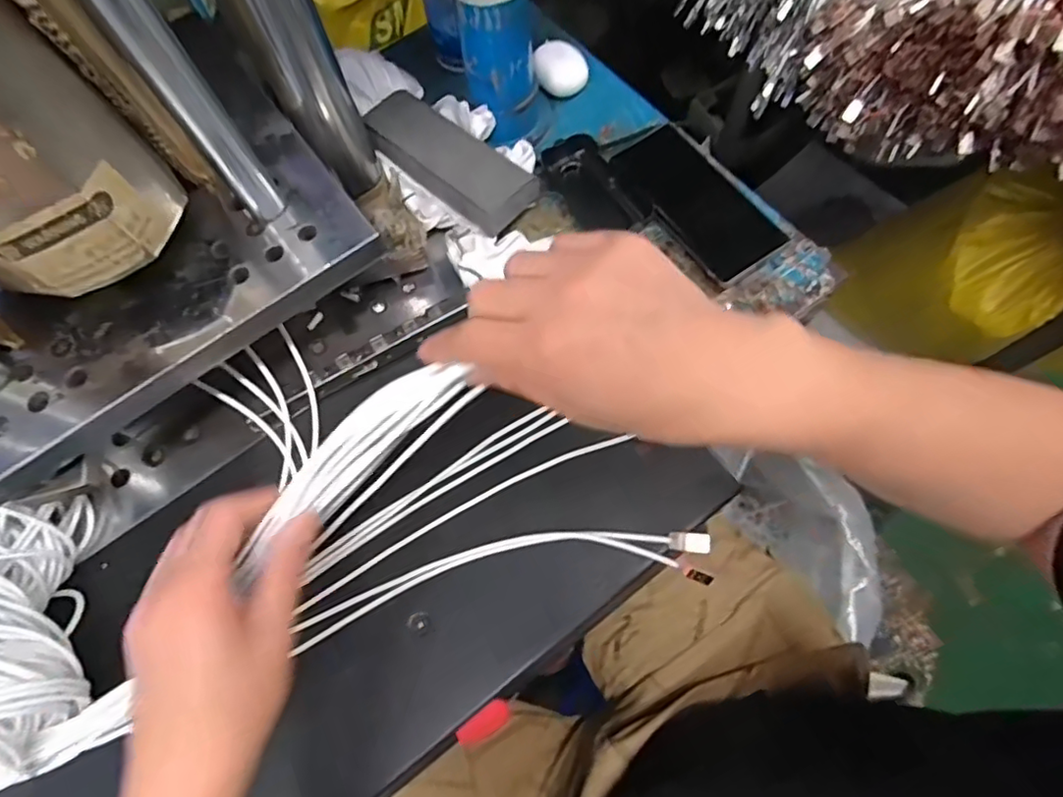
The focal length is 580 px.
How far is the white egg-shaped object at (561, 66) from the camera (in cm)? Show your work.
Opposite edges: (561, 40), (561, 99)
Real span ≈ 5.6 cm
Span in the image = 99 - 40 = 59 px
Distance from the camera = focal length · real span / span in the image = 580 · 5.6 / 59 = 55.1 cm
